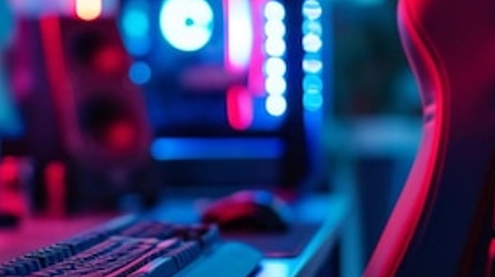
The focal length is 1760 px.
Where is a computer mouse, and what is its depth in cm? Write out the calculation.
Position in the image: (248, 213)
Edge pixels: (200, 213), (292, 214)
Size in pixels = √((292 - 200)² + (214 - 213)²) = 92 px
Real size ≈ 10.8 cm
Distance = focal length × real size / size in pixels = 1760 × 10.8 / 92 = 206.6 cm
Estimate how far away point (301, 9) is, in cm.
272.7
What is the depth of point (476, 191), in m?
1.638
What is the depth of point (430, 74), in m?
1.658
